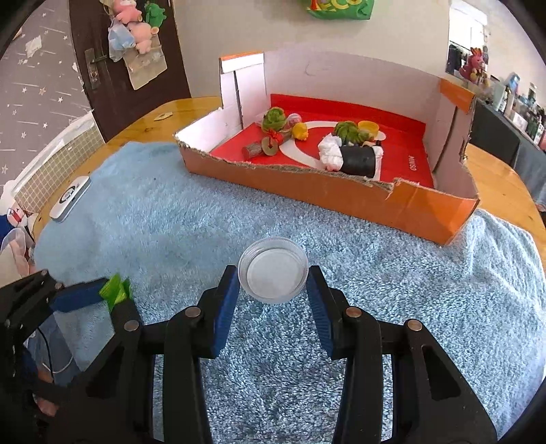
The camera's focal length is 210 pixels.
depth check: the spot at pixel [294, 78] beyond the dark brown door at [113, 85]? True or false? false
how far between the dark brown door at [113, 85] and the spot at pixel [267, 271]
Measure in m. They're about 1.36m apart.
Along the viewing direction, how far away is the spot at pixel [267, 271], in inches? Somewhere near 5in.
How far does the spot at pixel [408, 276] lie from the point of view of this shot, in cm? Its depth is about 12cm.
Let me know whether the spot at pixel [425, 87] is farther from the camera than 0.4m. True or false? false
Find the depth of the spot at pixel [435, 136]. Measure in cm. Looks like 20cm.
